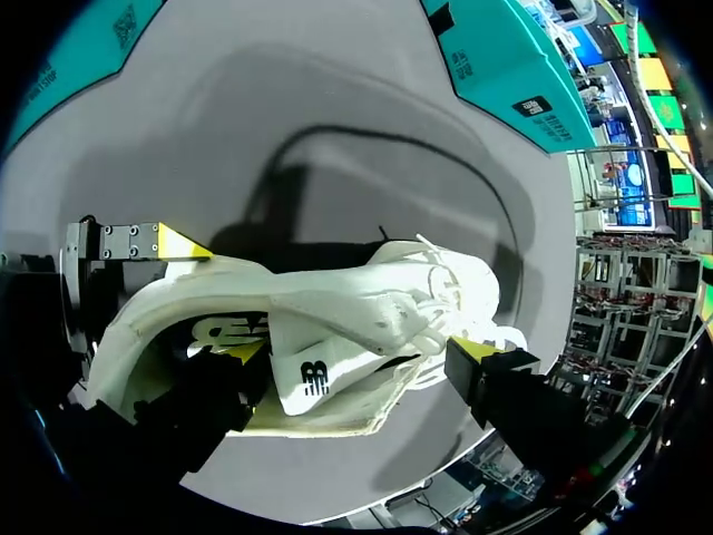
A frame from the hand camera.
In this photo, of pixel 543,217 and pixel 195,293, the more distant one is pixel 543,217.
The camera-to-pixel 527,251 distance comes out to 327 millimeters.
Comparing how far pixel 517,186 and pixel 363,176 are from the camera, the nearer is pixel 363,176.
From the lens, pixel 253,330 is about 121 millimeters away.
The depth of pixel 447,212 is 235 millimeters.
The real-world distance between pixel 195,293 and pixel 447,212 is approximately 231 millimeters.
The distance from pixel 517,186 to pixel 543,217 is 126 millimeters.
